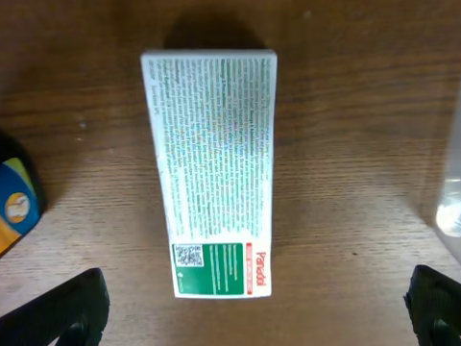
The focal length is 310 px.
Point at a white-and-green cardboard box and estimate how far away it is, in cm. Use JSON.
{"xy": [214, 173], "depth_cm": 13.6}
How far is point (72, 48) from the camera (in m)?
0.140
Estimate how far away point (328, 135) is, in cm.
15.8
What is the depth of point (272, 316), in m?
0.205
